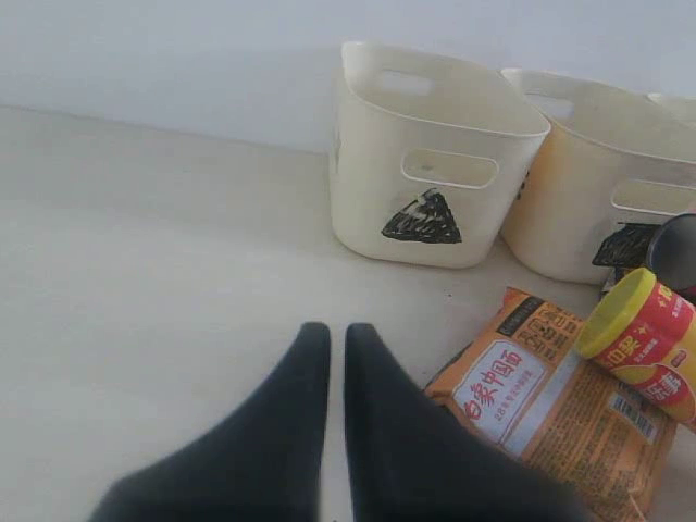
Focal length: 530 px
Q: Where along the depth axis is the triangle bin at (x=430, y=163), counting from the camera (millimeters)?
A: ~438 millimeters
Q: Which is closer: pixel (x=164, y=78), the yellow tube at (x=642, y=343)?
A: the yellow tube at (x=642, y=343)
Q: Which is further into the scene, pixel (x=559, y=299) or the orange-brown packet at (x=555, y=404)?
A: pixel (x=559, y=299)
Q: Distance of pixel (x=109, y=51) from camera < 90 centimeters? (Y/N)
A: Y
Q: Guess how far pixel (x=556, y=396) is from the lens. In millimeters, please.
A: ~339 millimeters
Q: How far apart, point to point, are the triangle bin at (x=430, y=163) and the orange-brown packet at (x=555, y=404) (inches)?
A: ~8.0 inches
